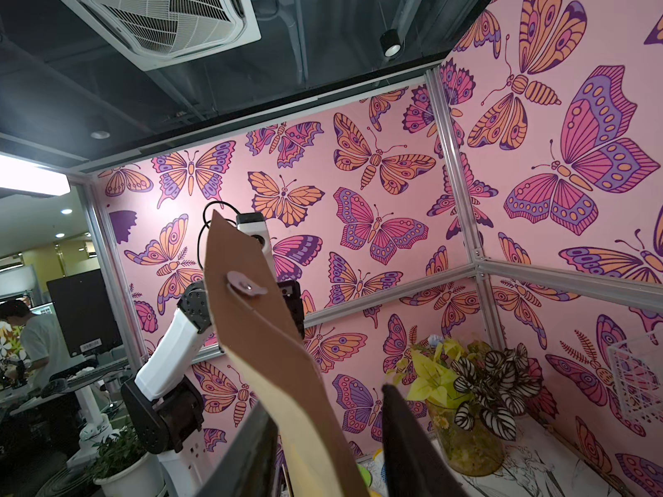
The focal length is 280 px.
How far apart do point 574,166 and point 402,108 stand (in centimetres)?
47.1

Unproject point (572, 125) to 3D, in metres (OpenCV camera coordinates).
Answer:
(0.408, -0.194, 0.475)

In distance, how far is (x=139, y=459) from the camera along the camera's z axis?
0.830 m

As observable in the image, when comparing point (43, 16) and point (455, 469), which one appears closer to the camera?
point (455, 469)

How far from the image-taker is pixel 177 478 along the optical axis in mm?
490

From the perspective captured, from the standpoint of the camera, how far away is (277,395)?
77 mm

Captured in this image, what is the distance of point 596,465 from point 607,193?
22.18 inches

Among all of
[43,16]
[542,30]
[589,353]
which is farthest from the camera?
[43,16]

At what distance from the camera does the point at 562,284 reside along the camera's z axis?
53.9cm

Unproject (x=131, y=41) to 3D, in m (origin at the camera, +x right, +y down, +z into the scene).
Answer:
(-1.283, -1.234, 1.748)

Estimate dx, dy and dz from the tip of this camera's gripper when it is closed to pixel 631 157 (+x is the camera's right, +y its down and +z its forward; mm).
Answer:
(432, -171, 309)

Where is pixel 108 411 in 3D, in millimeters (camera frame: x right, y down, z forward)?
(-952, 648, 1189)

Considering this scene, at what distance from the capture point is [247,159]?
2.666 feet

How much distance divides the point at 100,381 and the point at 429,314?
1099 mm

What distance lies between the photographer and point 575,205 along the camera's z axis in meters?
0.507

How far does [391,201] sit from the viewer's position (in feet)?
2.744

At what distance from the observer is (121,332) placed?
783 millimetres

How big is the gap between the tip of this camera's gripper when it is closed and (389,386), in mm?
23

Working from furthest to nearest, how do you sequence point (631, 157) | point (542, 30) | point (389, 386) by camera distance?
point (542, 30)
point (631, 157)
point (389, 386)

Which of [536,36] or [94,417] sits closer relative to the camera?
[536,36]

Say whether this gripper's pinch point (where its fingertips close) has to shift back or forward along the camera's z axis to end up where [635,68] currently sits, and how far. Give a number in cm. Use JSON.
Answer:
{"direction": "forward", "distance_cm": 27.7}

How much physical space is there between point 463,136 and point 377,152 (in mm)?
235

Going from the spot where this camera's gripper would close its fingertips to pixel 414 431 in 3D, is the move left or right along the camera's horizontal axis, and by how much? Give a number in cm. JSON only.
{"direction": "right", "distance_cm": 2.2}

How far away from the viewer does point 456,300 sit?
0.859m

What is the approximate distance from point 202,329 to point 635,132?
677 millimetres

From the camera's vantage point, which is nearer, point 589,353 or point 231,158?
point 589,353

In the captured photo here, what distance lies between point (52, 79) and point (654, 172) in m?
3.272
